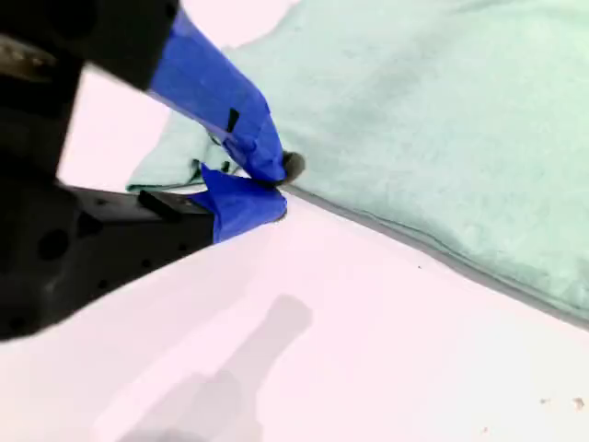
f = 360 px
Prompt: For the tshirt at [442, 121] and the point at [385, 366], which is farther from the camera?
Response: tshirt at [442, 121]

Prompt: Tell me the distance from the viewpoint to the point at [535, 384]. Report lengths in mm. No need to be exact. Leave out the unit.
Response: 110

Prompt: In this picture, how far from the camera is the point at [282, 425]? Report lengths in mm. No need to be exact. Leave out the unit.
Response: 119

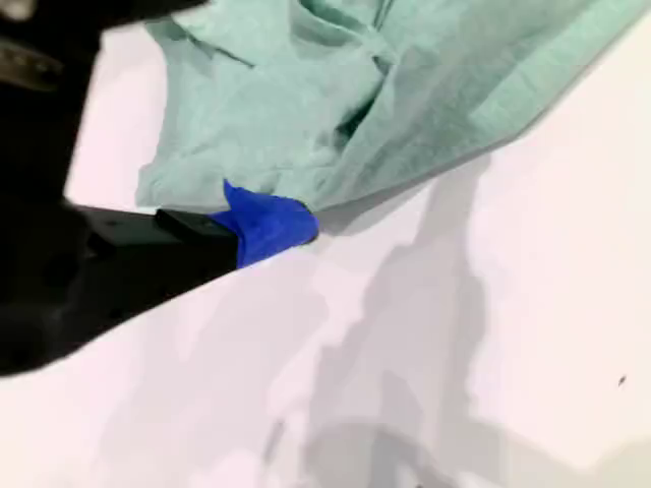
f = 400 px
Prompt: For the point at [556, 281] and the point at [338, 405], which is farther from the camera?
Response: point at [338, 405]

Prompt: Tell me the distance from the viewpoint to the point at [462, 317]. Report lengths in mm. No need to be exact. Leave out the unit.
Response: 139

Prompt: In this picture, how far from the camera is the point at [300, 418]? Report lengths in mm. No need to be exact. Leave out the unit.
Response: 161

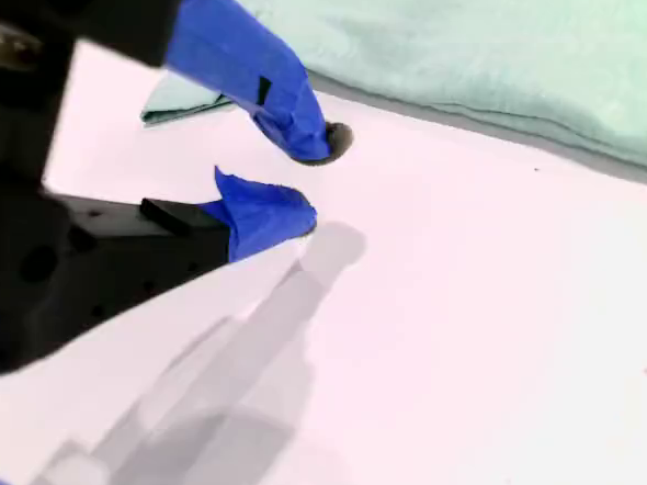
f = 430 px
Prompt: For the point at [412, 89] and the point at [547, 353], which is farther from the camera?
Response: point at [412, 89]

Prompt: Tell me the distance from the viewpoint to the point at [449, 281]. Report lengths in mm. No need to be exact. Leave out the unit.
Response: 116

Prompt: In this picture, how far from the camera is the tshirt at [501, 37]? Report lengths in mm. No need to be exact. Leave out the unit.
Response: 143

